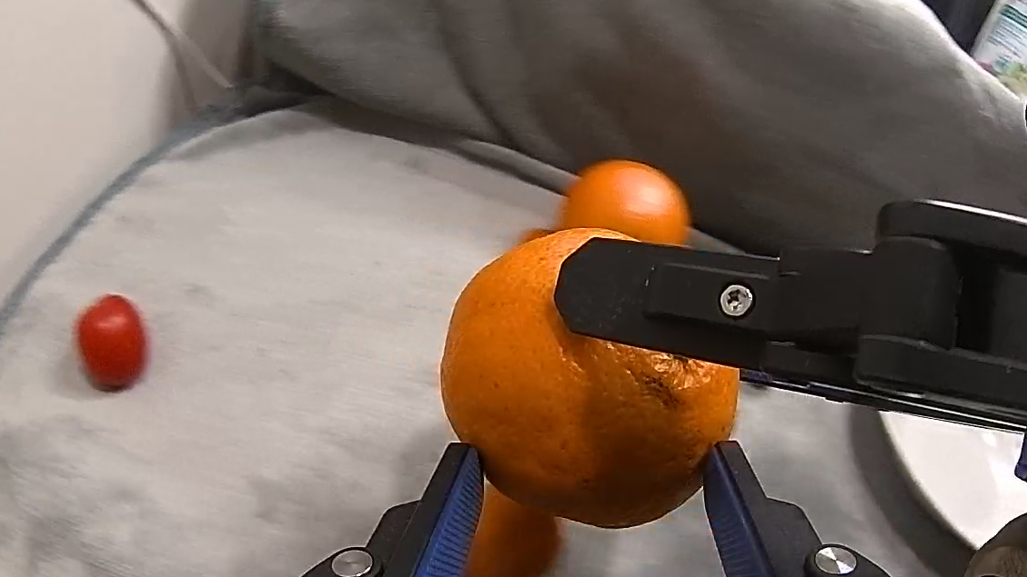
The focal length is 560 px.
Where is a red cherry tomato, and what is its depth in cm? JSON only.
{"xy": [116, 315], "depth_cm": 14.6}
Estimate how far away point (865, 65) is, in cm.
26.7
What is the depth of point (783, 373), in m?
0.076
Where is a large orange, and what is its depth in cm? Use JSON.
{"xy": [587, 430], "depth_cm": 10.9}
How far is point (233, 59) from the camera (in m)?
0.283
